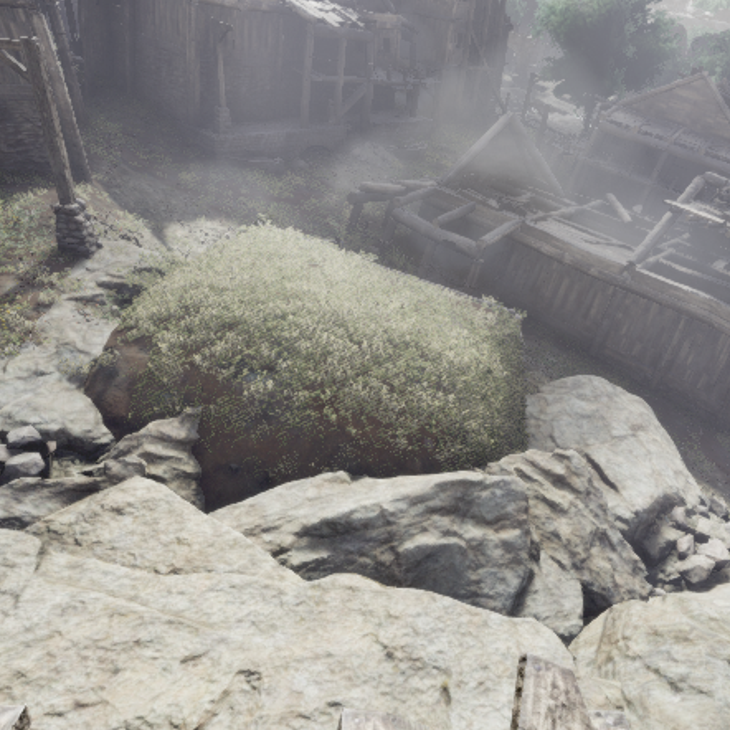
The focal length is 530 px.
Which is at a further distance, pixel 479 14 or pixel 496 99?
pixel 496 99

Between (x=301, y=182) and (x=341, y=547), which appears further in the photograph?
(x=301, y=182)

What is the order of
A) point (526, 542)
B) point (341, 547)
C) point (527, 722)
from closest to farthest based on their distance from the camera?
point (527, 722)
point (341, 547)
point (526, 542)

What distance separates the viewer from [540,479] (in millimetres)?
10839

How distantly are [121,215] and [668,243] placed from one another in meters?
21.5

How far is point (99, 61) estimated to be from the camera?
30.3 metres

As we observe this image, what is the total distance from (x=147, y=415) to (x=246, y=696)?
6205 millimetres

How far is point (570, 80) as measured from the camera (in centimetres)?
4151

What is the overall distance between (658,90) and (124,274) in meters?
33.2

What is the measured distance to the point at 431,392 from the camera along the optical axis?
1129 centimetres

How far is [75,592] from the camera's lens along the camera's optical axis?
6.94 meters

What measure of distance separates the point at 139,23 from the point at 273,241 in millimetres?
19932

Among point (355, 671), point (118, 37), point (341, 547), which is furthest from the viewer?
point (118, 37)

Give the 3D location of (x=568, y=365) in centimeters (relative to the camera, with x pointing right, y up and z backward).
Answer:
(740, -2, -1830)

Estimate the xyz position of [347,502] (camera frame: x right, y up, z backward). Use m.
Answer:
(-0.24, -2.29, -9.02)

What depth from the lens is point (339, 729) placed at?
2766mm

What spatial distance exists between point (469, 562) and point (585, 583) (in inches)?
105

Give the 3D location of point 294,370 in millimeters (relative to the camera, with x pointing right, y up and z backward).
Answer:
(-1377, -100, -11154)

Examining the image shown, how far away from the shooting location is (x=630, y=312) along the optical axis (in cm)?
1800

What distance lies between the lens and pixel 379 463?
10.2 meters

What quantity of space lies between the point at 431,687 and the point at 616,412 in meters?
11.0

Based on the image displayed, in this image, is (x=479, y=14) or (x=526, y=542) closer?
(x=526, y=542)

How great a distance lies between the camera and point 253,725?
215 inches
